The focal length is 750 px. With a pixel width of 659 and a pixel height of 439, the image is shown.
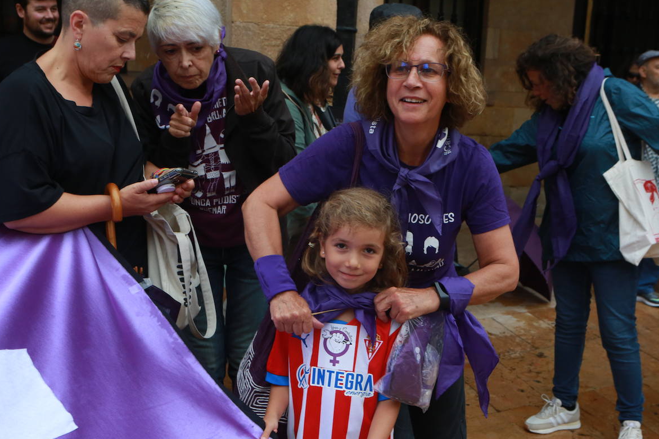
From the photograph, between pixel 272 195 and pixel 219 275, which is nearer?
pixel 272 195

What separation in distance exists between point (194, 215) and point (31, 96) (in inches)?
36.4

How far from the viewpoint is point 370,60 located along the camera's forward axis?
2380 millimetres

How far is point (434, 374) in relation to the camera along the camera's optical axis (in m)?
2.24

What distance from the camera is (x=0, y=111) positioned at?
2192 millimetres

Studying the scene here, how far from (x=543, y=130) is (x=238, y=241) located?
167 cm

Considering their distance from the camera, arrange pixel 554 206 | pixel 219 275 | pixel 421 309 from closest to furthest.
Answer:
pixel 421 309, pixel 219 275, pixel 554 206

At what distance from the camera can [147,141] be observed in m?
2.73

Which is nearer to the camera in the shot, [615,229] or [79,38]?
[79,38]

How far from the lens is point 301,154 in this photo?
240 centimetres

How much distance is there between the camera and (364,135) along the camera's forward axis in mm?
2368

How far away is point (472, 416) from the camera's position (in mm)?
4026

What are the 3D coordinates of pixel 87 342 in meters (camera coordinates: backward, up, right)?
(-2.11, -0.35, -0.68)

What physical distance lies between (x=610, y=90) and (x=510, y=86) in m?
4.26

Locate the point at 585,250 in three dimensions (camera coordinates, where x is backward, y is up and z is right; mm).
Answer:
(-3617, -149, 1231)

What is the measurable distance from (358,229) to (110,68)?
936mm

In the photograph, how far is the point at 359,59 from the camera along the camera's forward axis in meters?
2.46

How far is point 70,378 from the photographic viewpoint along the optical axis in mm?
2035

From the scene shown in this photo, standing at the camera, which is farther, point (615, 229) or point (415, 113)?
point (615, 229)

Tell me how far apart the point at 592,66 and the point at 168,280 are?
229 cm

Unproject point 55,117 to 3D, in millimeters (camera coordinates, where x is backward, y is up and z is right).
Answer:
(-2254, 304, -815)

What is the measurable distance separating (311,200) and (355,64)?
48 centimetres

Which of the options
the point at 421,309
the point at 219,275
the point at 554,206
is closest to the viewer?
the point at 421,309
